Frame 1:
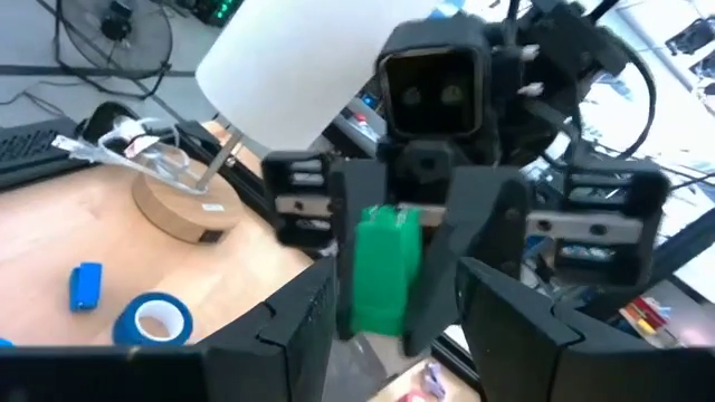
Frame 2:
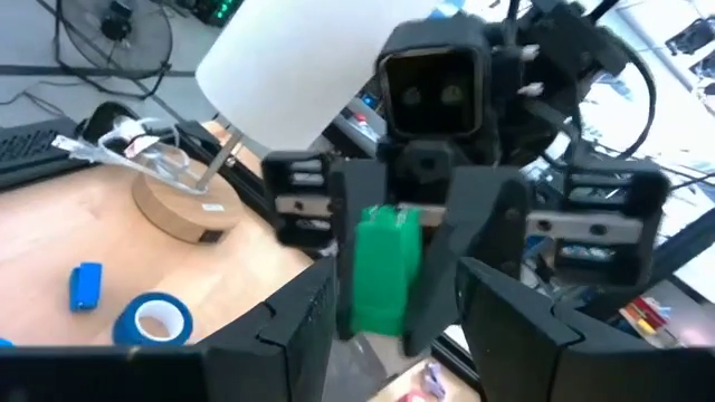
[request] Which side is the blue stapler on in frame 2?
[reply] Left.
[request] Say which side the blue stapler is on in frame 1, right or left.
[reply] Left.
